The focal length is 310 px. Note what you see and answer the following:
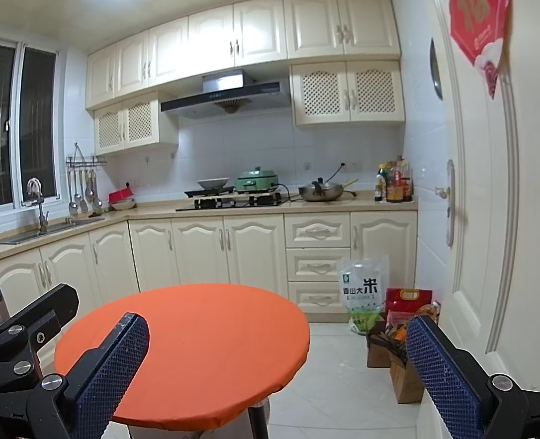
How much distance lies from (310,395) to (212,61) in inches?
92.13

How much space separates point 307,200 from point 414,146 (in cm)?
81.5

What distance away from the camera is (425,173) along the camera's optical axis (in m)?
1.516

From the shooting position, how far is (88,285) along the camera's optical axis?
5.963 feet

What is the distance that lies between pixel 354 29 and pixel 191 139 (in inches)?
66.07

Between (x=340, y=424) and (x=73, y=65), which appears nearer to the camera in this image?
(x=340, y=424)

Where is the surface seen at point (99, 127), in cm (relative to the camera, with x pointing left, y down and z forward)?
(167.1, -91.1, 258.8)

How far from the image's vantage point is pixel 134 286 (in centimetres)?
229.6

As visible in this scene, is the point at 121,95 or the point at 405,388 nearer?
the point at 405,388

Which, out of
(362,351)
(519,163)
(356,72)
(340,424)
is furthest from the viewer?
(356,72)

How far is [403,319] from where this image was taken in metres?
1.411

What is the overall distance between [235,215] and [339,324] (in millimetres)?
1018

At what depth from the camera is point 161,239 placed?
2235 millimetres

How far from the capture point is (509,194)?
1.336 feet

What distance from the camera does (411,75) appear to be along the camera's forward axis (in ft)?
5.237

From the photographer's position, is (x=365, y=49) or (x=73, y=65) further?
(x=73, y=65)

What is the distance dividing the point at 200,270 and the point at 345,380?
1282mm

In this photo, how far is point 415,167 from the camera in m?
1.727

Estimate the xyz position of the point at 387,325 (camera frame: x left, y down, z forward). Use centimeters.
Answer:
(-61.4, 55.5, 146.3)

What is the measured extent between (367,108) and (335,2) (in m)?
0.899

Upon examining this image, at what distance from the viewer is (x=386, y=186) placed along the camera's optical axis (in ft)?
6.079

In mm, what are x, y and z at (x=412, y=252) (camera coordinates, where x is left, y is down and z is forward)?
(-886, 201, 1769)

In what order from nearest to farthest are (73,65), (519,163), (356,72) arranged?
1. (519,163)
2. (356,72)
3. (73,65)
